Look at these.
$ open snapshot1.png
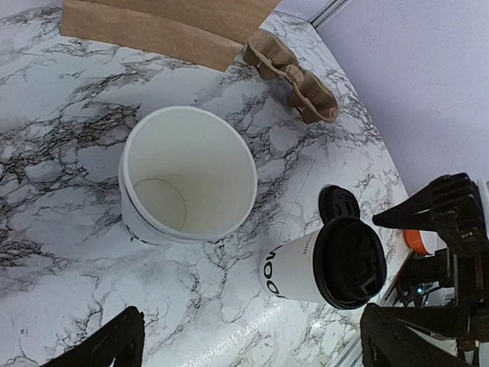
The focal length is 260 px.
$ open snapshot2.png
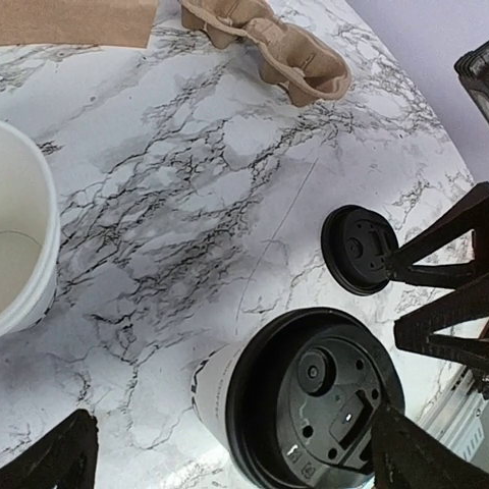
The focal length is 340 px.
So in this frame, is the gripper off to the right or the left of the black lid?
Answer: left
